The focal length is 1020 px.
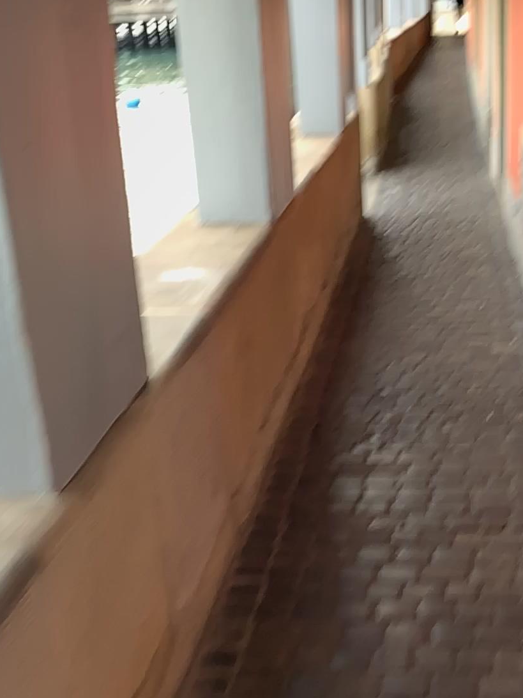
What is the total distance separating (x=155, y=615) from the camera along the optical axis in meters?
2.11

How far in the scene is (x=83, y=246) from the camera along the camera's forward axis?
1.89m

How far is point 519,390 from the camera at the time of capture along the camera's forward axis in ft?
12.5

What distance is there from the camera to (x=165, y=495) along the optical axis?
2.21 metres

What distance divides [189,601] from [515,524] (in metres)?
1.02

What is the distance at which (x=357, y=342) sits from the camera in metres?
4.48

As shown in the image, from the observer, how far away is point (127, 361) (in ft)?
6.72

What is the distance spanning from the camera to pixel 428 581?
265cm

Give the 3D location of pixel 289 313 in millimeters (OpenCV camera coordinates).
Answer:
(107, -133, 3839)

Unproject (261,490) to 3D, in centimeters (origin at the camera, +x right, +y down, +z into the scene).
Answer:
(0, 44, 319)

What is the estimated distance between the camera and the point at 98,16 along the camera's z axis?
6.44ft

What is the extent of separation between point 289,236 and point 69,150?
2379 mm

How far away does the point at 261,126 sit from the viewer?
141 inches

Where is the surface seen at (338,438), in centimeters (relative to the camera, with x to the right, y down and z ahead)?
(27, 31, 355)
